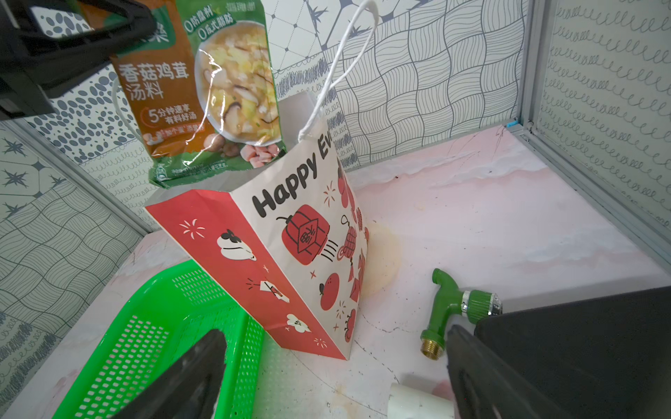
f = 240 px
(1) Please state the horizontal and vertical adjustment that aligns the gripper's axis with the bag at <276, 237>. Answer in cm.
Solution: 4.7 centimeters to the left, 2.0 centimeters down
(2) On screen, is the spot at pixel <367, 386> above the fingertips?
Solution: No
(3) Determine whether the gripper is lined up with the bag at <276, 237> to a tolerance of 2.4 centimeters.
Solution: No
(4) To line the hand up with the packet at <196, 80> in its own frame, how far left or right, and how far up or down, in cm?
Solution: 11.1 centimeters to the left, 8.7 centimeters up
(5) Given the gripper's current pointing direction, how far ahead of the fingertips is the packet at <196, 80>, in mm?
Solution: 147 millimeters
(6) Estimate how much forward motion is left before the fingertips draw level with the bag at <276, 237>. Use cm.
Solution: 9.7 centimeters
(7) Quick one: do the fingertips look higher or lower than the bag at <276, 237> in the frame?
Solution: Lower
